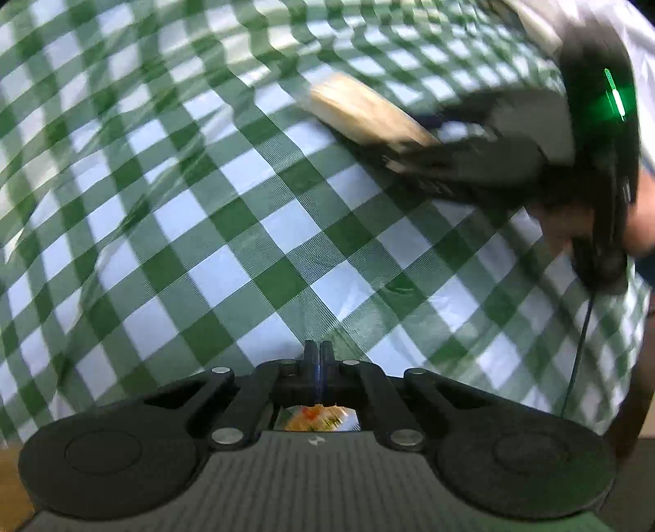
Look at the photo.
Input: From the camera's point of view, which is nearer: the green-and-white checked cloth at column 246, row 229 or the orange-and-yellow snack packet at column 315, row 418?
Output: The orange-and-yellow snack packet
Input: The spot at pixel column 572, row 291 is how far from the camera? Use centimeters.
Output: 19.2 centimeters
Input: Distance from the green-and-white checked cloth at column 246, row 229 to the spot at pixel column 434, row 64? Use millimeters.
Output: 284 millimeters
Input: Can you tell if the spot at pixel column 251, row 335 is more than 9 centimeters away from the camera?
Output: Yes
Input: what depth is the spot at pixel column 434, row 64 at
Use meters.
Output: 0.266 meters
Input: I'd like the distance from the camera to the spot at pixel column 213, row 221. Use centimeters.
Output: 18.8 centimeters
